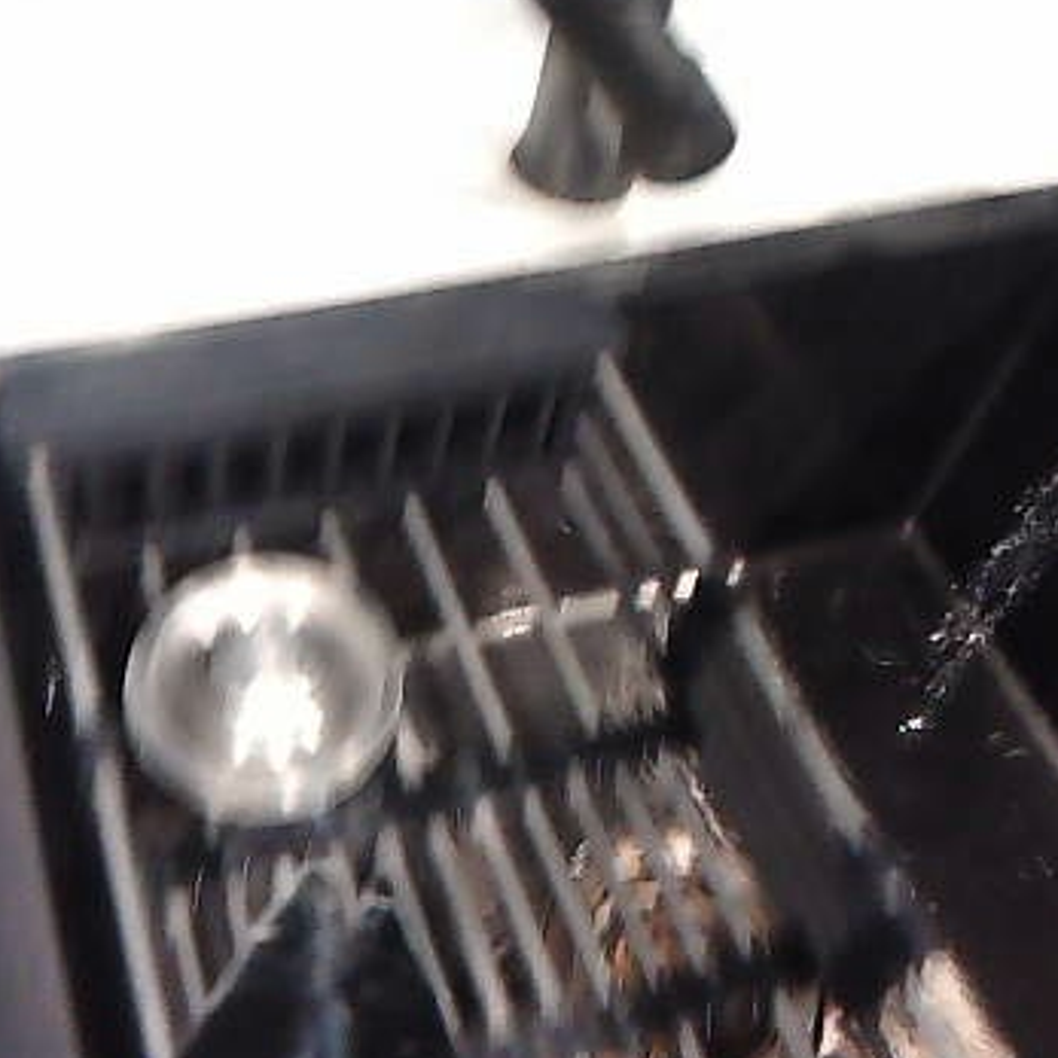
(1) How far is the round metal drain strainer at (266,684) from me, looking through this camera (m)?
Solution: 0.436 m.
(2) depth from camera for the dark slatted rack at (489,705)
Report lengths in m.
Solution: 0.456 m.
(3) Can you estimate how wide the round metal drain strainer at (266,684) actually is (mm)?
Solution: 85 mm.
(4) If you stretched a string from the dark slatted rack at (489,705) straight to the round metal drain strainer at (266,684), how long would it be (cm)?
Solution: 7.4 cm.
